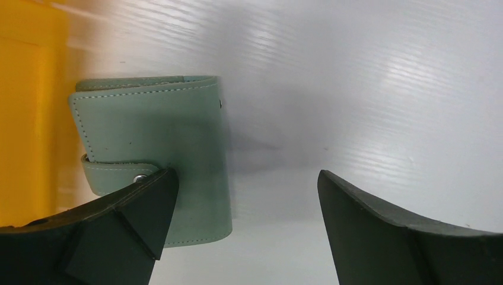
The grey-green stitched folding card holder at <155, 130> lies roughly 6 cm from the fingertips.
